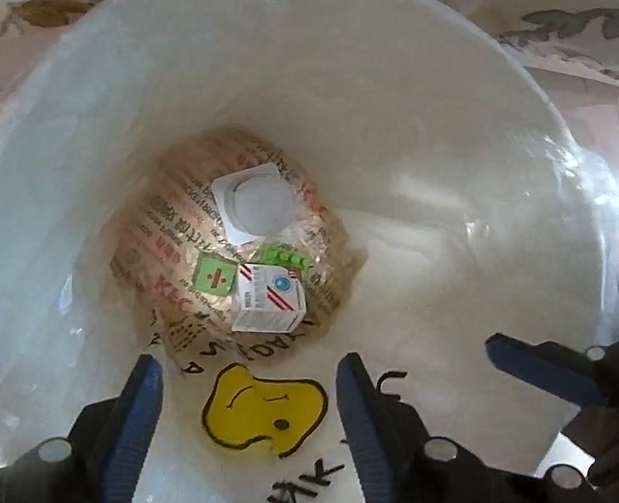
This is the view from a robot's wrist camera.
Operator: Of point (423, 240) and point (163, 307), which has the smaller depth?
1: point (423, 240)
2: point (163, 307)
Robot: 1
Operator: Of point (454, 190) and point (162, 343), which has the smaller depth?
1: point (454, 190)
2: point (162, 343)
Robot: 1
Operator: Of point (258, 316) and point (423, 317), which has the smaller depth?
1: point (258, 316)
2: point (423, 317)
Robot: 2
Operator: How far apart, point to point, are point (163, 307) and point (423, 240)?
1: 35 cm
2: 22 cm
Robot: 2
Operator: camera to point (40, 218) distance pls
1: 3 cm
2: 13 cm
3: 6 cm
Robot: 2
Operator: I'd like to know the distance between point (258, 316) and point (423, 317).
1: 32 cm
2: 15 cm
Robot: 2
